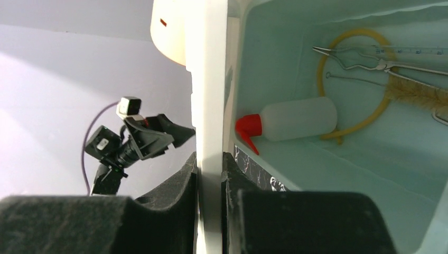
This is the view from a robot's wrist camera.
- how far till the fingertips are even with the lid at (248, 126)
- 5.7 inches
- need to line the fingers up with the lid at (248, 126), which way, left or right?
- right
